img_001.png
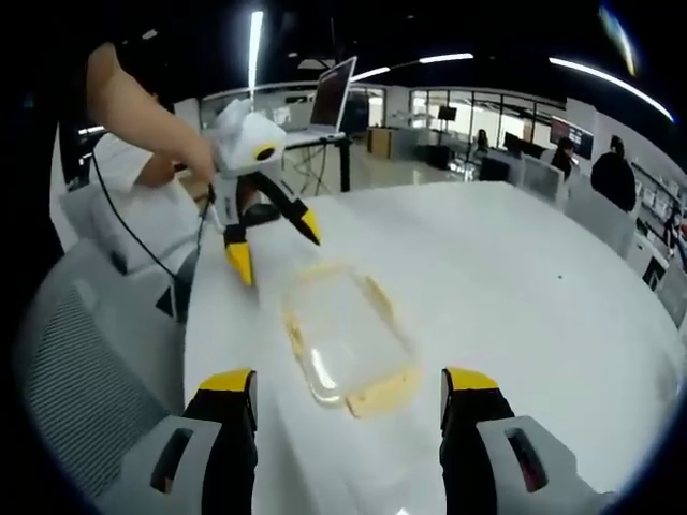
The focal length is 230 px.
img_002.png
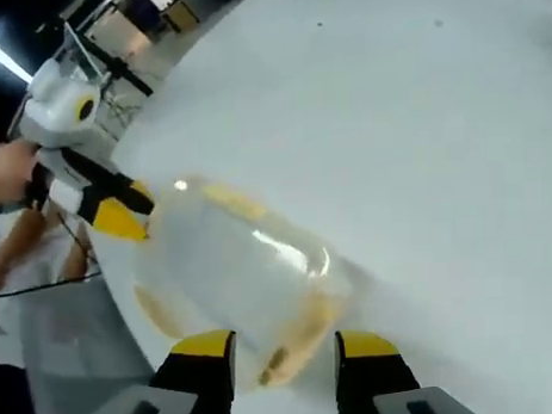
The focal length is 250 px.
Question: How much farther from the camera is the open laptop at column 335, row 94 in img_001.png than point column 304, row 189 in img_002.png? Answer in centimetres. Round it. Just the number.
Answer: 28

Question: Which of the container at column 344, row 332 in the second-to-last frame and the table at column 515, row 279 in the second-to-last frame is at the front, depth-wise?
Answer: container

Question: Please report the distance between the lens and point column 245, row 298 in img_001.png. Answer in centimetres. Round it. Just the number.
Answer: 27

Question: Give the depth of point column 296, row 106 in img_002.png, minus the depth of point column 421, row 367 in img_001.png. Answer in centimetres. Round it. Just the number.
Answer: 10

